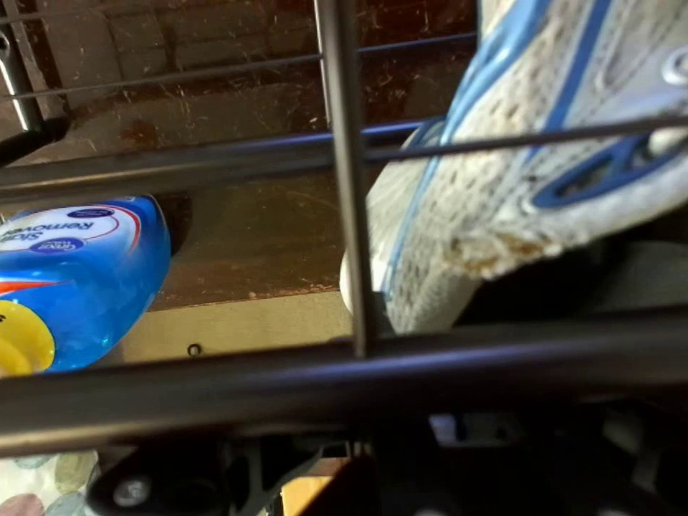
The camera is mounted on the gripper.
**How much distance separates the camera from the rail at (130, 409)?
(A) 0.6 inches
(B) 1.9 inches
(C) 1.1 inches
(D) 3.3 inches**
D

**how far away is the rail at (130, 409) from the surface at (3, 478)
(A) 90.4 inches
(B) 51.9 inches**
B

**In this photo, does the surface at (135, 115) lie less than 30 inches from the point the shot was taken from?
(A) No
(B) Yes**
B

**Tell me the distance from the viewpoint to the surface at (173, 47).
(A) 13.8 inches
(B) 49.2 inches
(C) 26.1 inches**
A

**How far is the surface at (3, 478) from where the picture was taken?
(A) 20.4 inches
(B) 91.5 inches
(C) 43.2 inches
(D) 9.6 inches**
C

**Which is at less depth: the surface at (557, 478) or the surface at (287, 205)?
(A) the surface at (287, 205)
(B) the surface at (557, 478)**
B

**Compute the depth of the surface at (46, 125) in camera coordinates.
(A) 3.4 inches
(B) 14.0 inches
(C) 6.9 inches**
B

